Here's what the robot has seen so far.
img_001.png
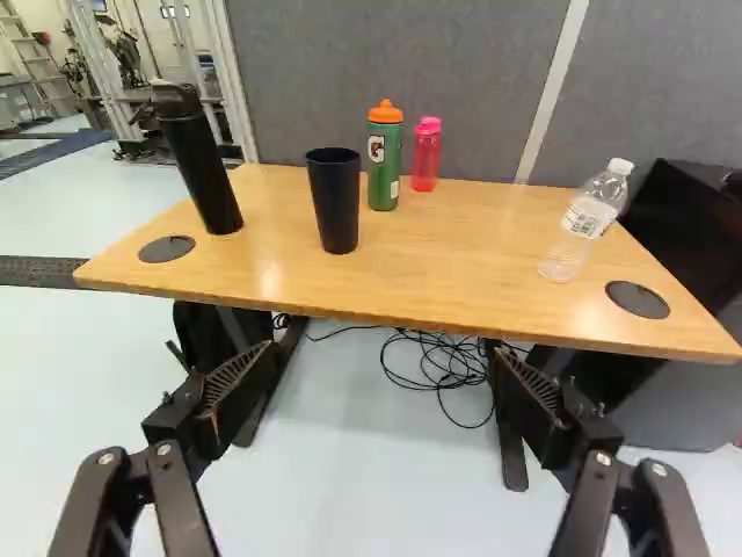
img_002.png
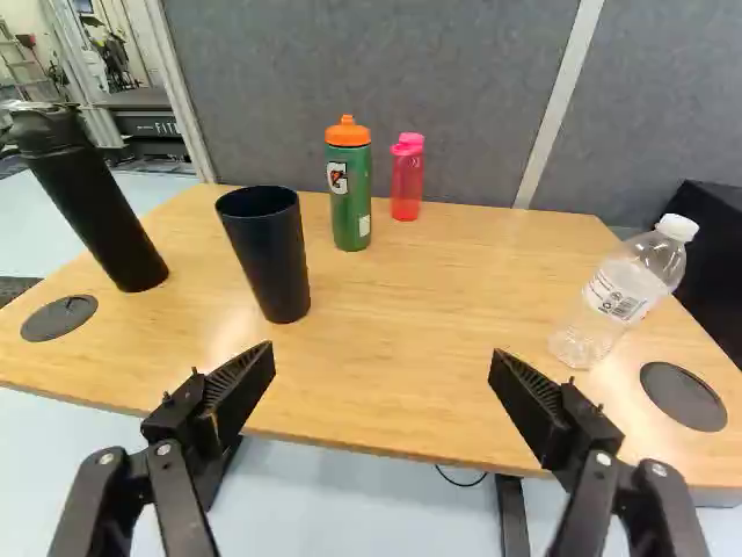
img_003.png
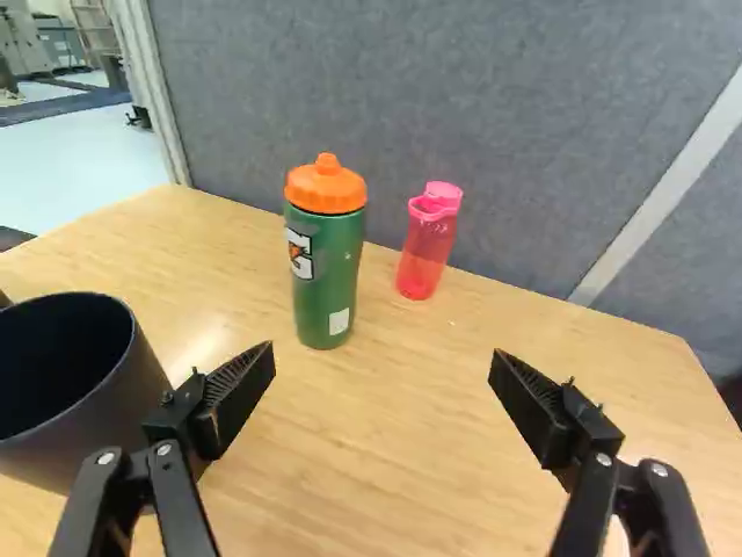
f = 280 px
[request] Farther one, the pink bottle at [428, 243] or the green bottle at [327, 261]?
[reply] The pink bottle.
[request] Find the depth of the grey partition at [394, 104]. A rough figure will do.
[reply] 0.42m.
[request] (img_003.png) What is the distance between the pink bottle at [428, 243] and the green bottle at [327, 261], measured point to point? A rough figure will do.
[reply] 0.16m.
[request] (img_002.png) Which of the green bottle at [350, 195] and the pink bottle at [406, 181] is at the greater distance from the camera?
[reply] The pink bottle.
